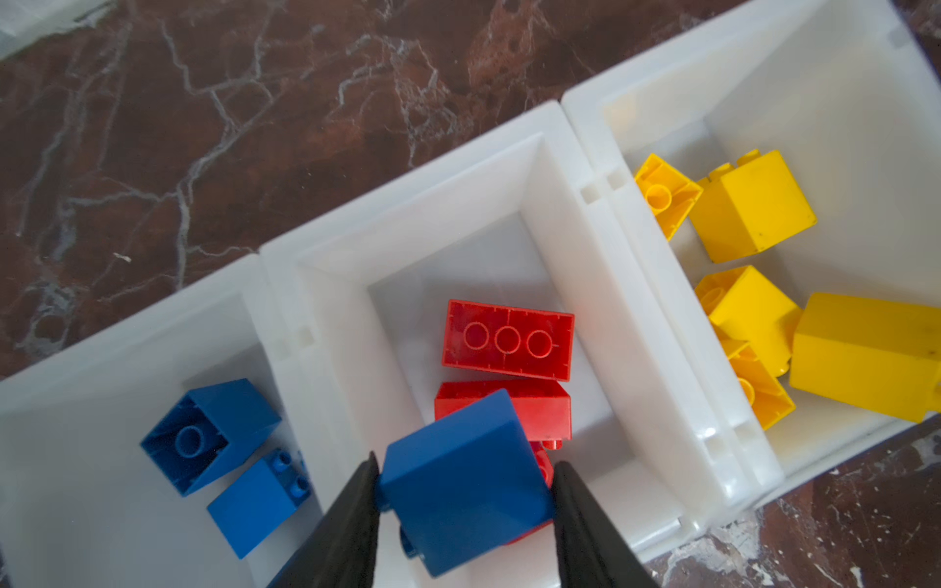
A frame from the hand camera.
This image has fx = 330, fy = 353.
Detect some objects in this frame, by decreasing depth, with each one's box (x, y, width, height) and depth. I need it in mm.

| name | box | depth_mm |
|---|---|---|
| white plastic bin | [261, 103, 520, 484] | 193 |
| red toy block | [443, 300, 131, 82] | 169 |
| yellow toy block | [635, 154, 68, 87] | 167 |
| yellow toy block | [690, 150, 127, 113] | 158 |
| yellow toy block | [695, 266, 106, 111] | 154 |
| red toy block | [435, 379, 136, 70] | 154 |
| yellow toy block | [721, 340, 74, 91] | 143 |

